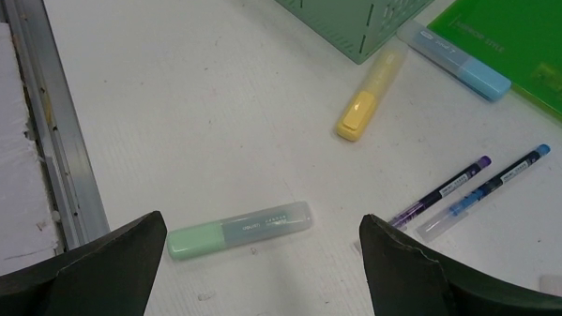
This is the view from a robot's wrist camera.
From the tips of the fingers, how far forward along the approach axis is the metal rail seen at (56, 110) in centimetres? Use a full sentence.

Ignoring sideways offset, the metal rail seen at (56, 110) is ahead of the fingertips along the tool axis by 20.4 cm.

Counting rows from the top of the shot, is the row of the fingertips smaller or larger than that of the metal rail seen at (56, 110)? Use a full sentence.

The row number is larger for the fingertips.

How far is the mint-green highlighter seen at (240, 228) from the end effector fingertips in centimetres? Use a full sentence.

The straight-line distance between the gripper tips and the mint-green highlighter seen at (240, 228) is 15.4 cm.

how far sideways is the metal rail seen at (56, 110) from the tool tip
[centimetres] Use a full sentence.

The left/right displacement of the metal rail seen at (56, 110) relative to the tool tip is 21.6 cm left.

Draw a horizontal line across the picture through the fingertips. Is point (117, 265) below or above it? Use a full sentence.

In the picture, point (117, 265) is below the fingertips.

